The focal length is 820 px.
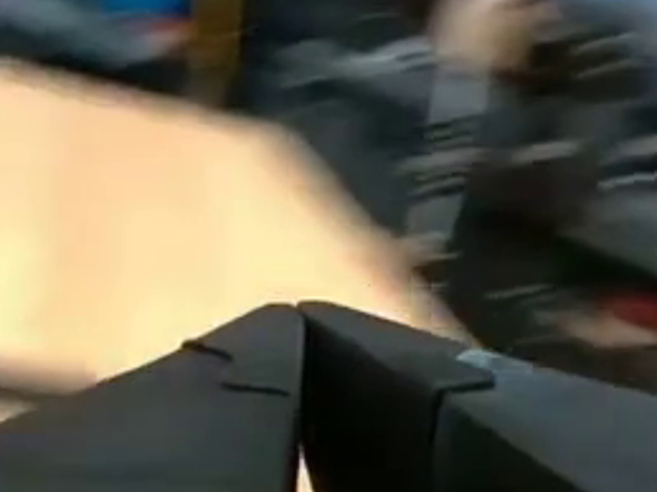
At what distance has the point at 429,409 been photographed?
71mm

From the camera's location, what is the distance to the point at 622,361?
0.770 m

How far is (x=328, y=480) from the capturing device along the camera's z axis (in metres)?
0.092

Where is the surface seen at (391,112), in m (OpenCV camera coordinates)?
(0.116, -0.257, 1.601)

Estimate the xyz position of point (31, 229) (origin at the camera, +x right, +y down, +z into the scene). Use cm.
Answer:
(-11.9, -0.6, 31.7)

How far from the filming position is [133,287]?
0.990 ft

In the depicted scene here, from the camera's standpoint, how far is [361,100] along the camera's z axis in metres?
1.638

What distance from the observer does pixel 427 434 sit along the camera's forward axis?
0.233 ft

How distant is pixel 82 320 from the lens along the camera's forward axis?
26.5 cm

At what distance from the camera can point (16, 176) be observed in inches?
14.34

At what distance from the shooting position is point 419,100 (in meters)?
1.583
